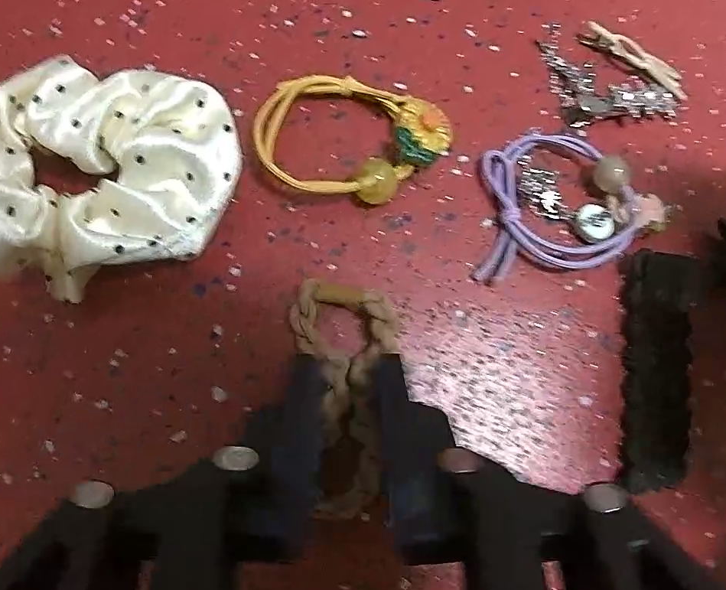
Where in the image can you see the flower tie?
(345, 144)

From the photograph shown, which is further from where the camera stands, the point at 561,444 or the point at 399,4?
the point at 399,4

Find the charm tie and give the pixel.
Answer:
[561,200]

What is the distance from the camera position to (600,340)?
5.59 inches

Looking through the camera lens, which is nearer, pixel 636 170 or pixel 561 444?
pixel 561 444

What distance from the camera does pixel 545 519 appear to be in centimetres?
7.1

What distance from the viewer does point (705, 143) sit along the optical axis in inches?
6.48

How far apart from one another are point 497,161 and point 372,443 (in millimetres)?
98

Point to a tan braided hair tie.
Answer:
(342, 336)

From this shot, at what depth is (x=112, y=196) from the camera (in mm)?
121

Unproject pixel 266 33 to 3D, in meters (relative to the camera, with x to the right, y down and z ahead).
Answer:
(-0.037, -0.100, 0.160)

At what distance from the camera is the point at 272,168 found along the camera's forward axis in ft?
0.438

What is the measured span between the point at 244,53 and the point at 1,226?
108 millimetres

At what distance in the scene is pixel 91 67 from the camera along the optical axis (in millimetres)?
153

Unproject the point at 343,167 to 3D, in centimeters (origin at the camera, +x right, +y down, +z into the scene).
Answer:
(-0.6, -4.1, 14.8)

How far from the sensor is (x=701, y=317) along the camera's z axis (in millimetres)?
146

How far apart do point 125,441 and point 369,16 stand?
0.176 meters

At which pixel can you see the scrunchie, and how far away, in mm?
(92, 167), 126 mm

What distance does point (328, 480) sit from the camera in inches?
5.02

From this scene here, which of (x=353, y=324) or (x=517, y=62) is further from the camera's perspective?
(x=517, y=62)

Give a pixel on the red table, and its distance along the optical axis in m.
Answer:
(39, 376), 0.127 m

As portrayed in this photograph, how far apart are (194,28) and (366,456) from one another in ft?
0.551
